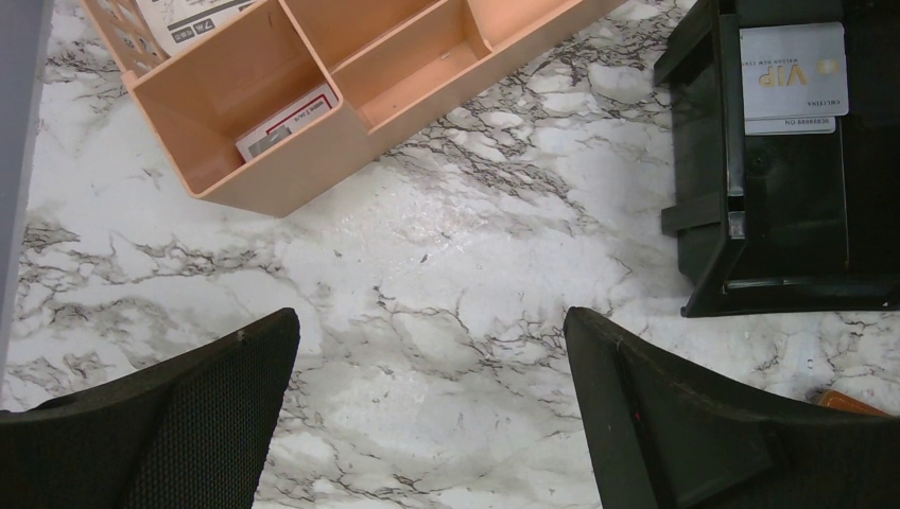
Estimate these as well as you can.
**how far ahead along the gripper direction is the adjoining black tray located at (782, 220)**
The fingertips would come level with the adjoining black tray located at (782, 220) after a forward move of 11.2 centimetres.

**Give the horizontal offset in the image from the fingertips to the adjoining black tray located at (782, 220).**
The left-right offset of the adjoining black tray located at (782, 220) with respect to the end effector is 20.7 centimetres right.

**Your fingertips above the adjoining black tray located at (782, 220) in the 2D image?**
No.

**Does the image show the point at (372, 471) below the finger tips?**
Yes.

